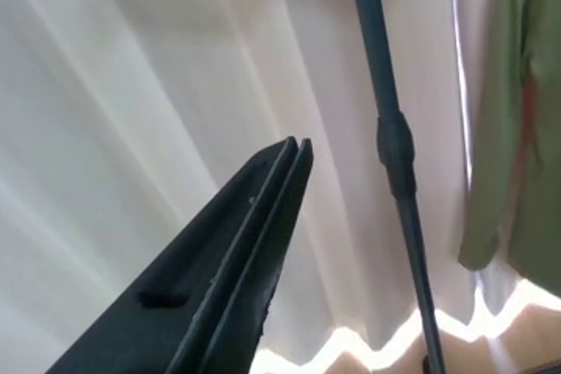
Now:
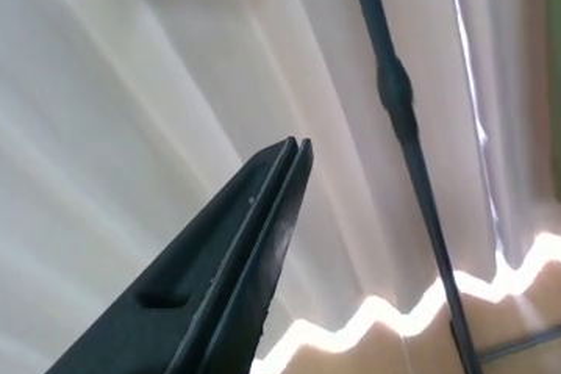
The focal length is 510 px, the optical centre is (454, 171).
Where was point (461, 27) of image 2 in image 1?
[460, 70]
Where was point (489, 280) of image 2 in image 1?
[466, 321]
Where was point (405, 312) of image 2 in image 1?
[376, 348]
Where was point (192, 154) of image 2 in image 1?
[165, 179]
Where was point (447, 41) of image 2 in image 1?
[444, 83]
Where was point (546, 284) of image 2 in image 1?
[522, 327]
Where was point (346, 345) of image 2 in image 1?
out of view
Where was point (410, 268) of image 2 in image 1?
[384, 301]
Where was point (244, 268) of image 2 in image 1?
on the gripper
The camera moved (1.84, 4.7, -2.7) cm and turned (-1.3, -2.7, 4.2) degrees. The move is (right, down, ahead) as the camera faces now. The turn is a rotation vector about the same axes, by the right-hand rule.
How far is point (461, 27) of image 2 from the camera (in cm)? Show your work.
Same point in image 1: (460, 70)
Lens distortion: small
With the camera's turn undone = (460, 70) rotated by (1.3, 2.7, -4.2) degrees = (476, 57)
Shift in y = 57 − 27 = 30 px
Pixels from centre = 57 − 171 = -114 px
Depth = (focal length × move down − pixels from centre × move ahead) ÷ shift = (510 × 4.7 − (-114) × (-2.7)) ÷ 30 = (2397 − 307.8) ÷ 30 = 2089.2 ÷ 30 = 69.6 cm
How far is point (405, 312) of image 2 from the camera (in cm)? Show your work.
Same point in image 1: (376, 348)
Lens distortion: small
With the camera's turn undone = (376, 348) rotated by (1.3, 2.7, -4.2) degrees = (413, 338)
Shift in y = 338 − 312 = 26 px
Pixels from centre = 338 − 171 = 167 px
Depth = (focal length × move down − pixels from centre × move ahead) ÷ shift = (510 × 4.7 − 167 × (-2.7)) ÷ 26 = (2397 − (-450.9)) ÷ 26 = 2847.9 ÷ 26 = 109.5 cm
